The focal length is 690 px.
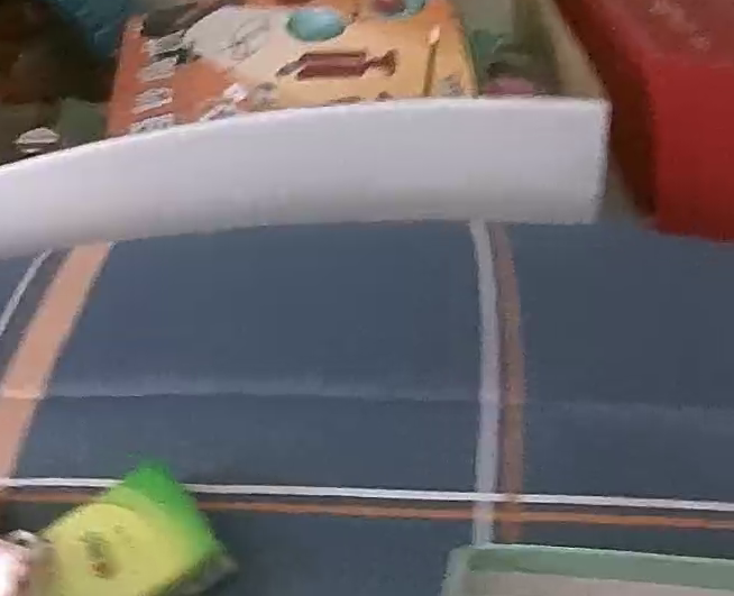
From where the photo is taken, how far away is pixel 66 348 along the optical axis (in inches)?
12.07

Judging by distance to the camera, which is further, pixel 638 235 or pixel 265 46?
pixel 265 46

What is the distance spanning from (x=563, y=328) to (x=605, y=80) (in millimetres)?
274

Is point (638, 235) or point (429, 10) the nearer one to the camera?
point (638, 235)

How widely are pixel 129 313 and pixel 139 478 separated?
0.12m

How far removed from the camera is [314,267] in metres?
0.33

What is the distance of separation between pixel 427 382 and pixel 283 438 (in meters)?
0.06

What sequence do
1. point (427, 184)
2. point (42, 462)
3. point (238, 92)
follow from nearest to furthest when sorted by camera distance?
point (42, 462), point (427, 184), point (238, 92)

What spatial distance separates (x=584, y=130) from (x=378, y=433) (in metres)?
0.21

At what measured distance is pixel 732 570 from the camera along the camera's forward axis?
184 millimetres

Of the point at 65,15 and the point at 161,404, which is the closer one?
the point at 161,404

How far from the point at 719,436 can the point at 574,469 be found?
0.216ft

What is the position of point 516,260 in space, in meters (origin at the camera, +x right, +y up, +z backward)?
(0.070, 0.020, -0.319)

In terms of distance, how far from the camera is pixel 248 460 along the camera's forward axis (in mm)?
250

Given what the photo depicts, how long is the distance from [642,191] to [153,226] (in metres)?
0.31

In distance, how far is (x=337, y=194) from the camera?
15.10 inches

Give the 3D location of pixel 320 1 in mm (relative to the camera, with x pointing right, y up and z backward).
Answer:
(-21, 215, -463)

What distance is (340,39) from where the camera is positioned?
17.26 inches

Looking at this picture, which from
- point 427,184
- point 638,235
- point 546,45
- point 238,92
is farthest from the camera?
point 546,45

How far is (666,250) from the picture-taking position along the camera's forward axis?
0.32 meters

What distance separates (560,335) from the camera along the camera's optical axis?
0.932 ft

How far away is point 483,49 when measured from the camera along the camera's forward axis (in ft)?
1.70

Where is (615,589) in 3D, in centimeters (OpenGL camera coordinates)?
(8.1, -8.3, -19.2)
